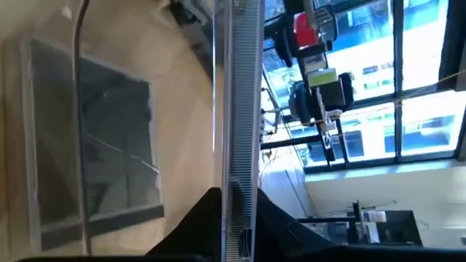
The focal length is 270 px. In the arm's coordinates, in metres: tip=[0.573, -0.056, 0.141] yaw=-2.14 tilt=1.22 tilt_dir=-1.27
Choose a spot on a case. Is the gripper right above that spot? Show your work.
Case: at (232, 100)
Spot straight below the gripper: (31, 225)
Error right in the image ≈ -0.044 m (as if seen from straight overhead; perspective puts the point's pixel right of the landing spot)
Error up in the image ≈ 0.011 m
Image right, in the arm's axes = (cos(yaw), sin(yaw)) = (cos(-2.14), sin(-2.14)) = (-0.539, -0.842)
Image up, in the arm's axes = (-sin(yaw), cos(yaw)) = (0.842, -0.539)
Move = error right × image right + error up × image up = -0.044 × (-0.539, -0.842) + 0.011 × (0.842, -0.539) = (0.033, 0.031) m
New position = tip + move = (0.573, -0.056) + (0.033, 0.031) = (0.606, -0.025) m
Length of the move = √(0.033² + 0.031²) = 0.045 m
Lined up (within 0.02 m)? 0.045 ≥ 0.02, so no
